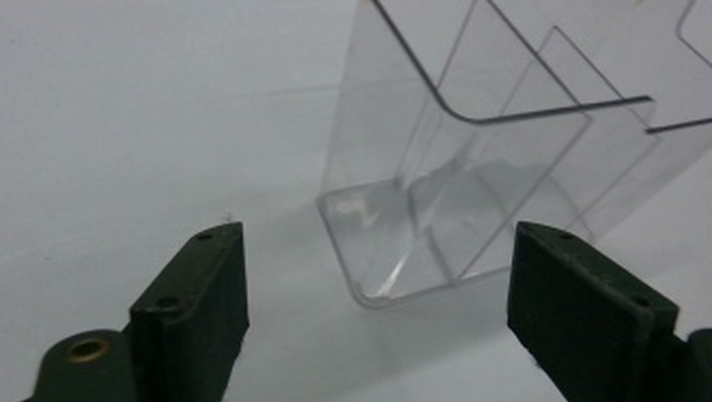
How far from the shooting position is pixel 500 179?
13.4cm

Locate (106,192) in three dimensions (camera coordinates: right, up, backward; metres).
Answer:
(-0.103, 0.004, -0.187)

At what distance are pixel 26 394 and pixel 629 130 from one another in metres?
0.198

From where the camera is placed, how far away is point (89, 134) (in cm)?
20.3

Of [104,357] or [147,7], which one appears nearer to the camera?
[104,357]

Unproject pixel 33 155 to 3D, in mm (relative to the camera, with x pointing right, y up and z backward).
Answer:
(-136, 19, -190)

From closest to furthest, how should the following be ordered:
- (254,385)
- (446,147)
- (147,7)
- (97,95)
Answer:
(446,147) → (254,385) → (97,95) → (147,7)

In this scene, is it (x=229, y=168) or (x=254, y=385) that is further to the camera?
(x=229, y=168)

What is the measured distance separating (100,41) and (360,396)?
219 millimetres

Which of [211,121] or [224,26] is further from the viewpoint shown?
[224,26]

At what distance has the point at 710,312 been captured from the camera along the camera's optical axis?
0.709 feet

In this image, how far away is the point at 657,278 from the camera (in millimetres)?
222

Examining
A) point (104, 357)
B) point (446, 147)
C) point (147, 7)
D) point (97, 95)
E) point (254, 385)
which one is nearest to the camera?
point (104, 357)

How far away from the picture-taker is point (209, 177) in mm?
202

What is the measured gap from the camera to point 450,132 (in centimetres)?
11.5

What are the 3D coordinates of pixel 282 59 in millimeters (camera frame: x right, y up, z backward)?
(-41, 79, -262)

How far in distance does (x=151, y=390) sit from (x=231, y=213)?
0.432 ft

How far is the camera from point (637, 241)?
23.3cm

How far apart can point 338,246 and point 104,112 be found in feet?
0.412

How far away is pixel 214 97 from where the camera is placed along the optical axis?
23.2 cm

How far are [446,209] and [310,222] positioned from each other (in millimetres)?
77

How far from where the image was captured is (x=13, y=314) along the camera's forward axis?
0.150m

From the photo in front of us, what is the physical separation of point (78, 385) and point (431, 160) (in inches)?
3.67
